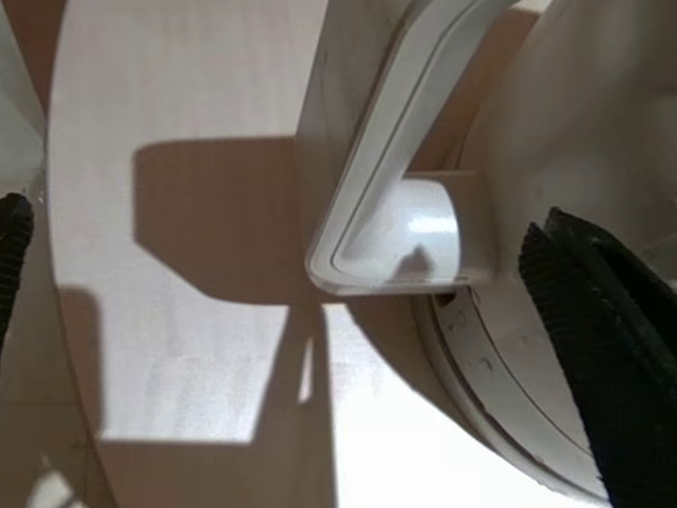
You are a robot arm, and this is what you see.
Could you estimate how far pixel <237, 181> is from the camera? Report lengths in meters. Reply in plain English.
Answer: Relative to the camera, pixel <237, 181> sits at a depth of 0.253 m.
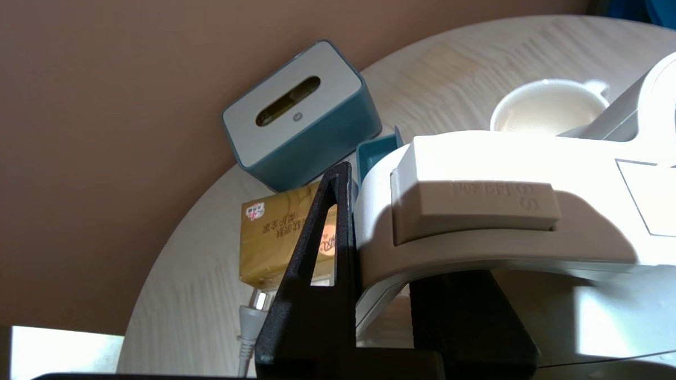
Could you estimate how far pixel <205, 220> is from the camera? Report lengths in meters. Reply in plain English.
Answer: Relative to the camera, pixel <205, 220> sits at a depth of 0.542 m.
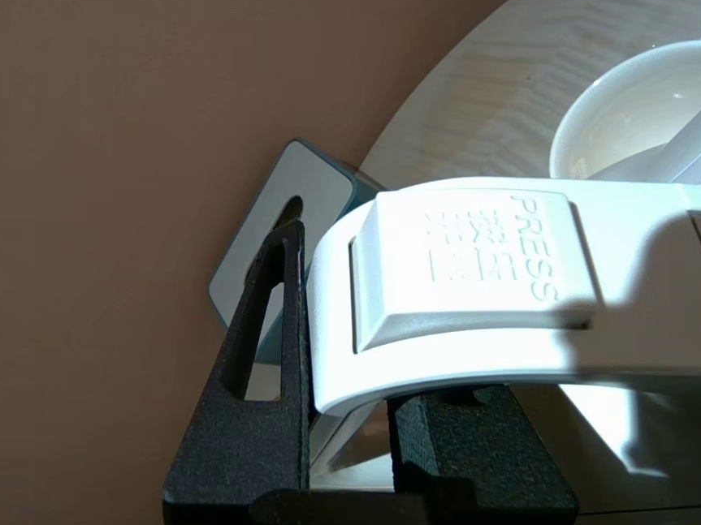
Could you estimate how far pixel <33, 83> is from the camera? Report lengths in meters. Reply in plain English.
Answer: Relative to the camera, pixel <33, 83> sits at a depth of 0.347 m.
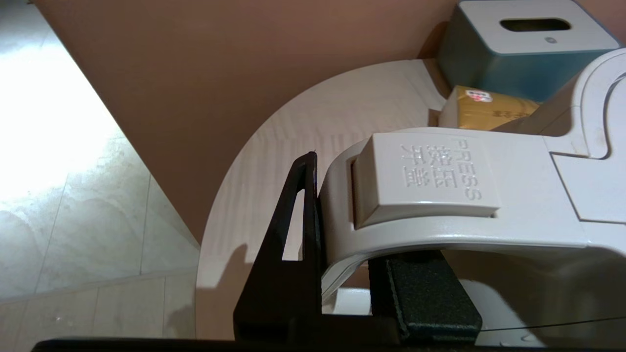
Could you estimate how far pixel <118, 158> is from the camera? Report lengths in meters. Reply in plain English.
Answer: Relative to the camera, pixel <118, 158> sits at a depth of 1.450 m.
